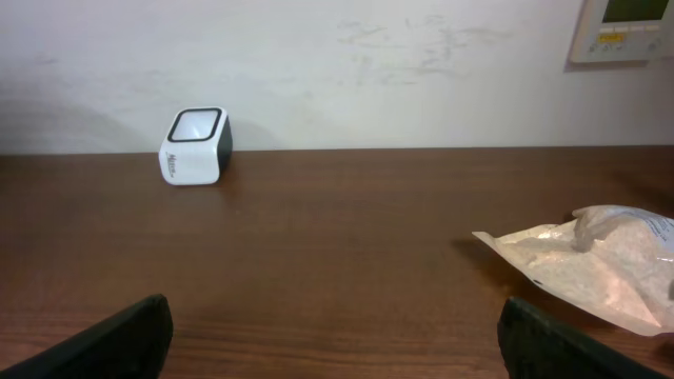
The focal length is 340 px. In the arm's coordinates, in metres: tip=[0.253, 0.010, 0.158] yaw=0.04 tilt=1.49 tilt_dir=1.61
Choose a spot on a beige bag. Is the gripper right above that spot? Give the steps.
Beige bag: pixel (600, 262)
Spot straight below the gripper: below the image
Offset right in the image ≈ 0.224 m
Offset up in the image ≈ 0.159 m
Image right, in the arm's axes = (cos(yaw), sin(yaw)) = (cos(0.04), sin(0.04)) = (0.999, 0.040)
Image up, in the arm's axes = (-sin(yaw), cos(yaw)) = (-0.040, 0.999)
Move = offset right · image right + offset up · image up = 0.224 · (0.999, 0.040) + 0.159 · (-0.040, 0.999) = (0.217, 0.168) m
Goal = tip + move = (0.253, 0.010) + (0.217, 0.168) = (0.470, 0.178) m
Length of the move = √(0.217² + 0.168²) = 0.274 m
Lined up (within 0.02 m)? 0.274 ≥ 0.02, so no
